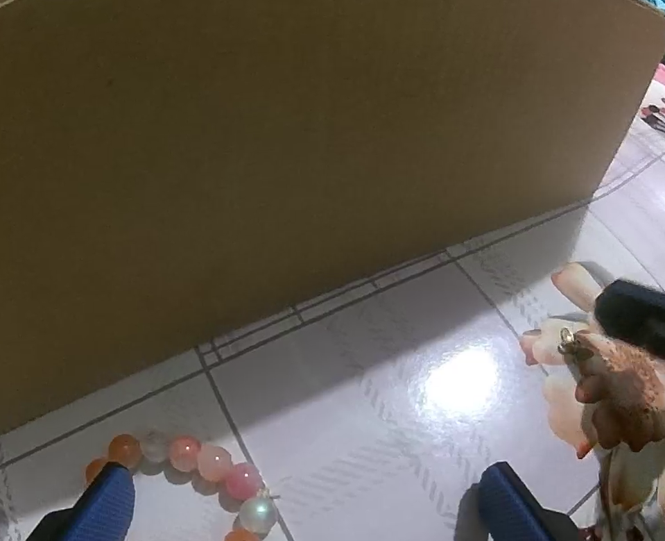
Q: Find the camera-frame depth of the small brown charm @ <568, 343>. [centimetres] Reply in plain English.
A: The estimated depth of the small brown charm @ <568, 343> from the camera is 13.2 centimetres.
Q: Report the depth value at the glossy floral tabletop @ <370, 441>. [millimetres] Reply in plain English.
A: The glossy floral tabletop @ <370, 441> appears at a camera distance of 108 millimetres.
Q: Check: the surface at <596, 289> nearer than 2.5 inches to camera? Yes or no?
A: no
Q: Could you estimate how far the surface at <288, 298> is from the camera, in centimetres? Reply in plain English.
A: From the lens, the surface at <288, 298> is about 13.4 centimetres away.
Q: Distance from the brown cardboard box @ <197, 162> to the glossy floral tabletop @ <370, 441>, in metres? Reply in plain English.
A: The glossy floral tabletop @ <370, 441> and the brown cardboard box @ <197, 162> sit about 0.082 metres from each other.
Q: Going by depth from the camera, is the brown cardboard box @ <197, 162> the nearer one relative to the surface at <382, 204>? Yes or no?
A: yes
